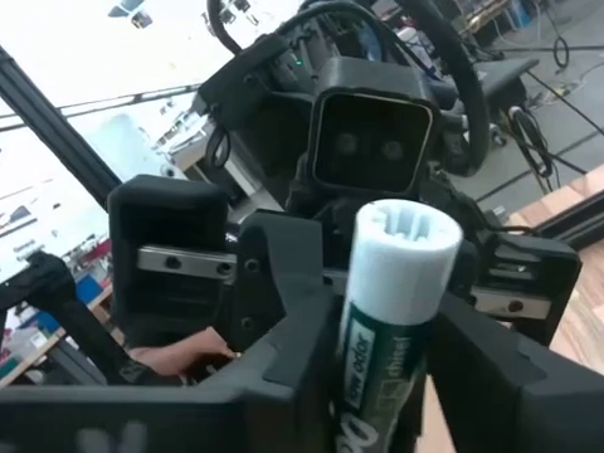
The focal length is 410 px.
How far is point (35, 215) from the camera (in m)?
4.024
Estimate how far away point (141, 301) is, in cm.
17.3
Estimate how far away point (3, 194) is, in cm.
388.9
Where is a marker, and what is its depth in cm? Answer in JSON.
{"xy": [417, 244], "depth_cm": 6.9}
